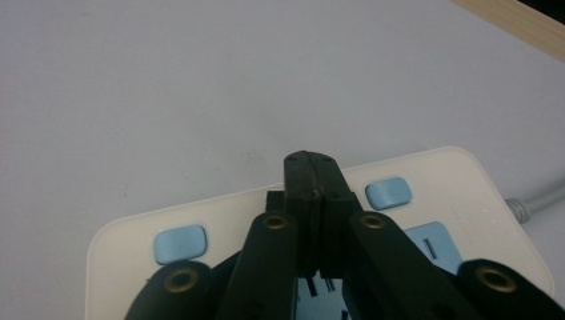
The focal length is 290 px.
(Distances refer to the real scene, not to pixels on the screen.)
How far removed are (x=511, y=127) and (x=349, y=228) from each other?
172 millimetres

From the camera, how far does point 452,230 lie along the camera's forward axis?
11.5 cm

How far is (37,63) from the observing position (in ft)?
0.58

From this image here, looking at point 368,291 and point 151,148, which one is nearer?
point 368,291

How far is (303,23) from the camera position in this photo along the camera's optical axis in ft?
0.69

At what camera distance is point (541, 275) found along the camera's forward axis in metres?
0.11

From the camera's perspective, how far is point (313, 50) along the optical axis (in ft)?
0.65

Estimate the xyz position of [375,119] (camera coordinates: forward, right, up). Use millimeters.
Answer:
(175, 56, 24)

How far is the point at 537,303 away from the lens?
0.05 meters

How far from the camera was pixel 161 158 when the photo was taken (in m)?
0.15

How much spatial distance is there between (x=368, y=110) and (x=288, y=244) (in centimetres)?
13.4

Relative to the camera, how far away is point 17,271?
4.80 inches

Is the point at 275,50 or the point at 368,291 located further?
the point at 275,50

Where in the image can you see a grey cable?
(532,200)

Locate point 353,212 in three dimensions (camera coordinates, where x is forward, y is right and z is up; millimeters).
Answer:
(74, 18, -14)

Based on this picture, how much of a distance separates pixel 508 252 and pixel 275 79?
146mm

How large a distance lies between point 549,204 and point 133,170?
0.22 meters

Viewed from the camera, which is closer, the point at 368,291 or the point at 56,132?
the point at 368,291
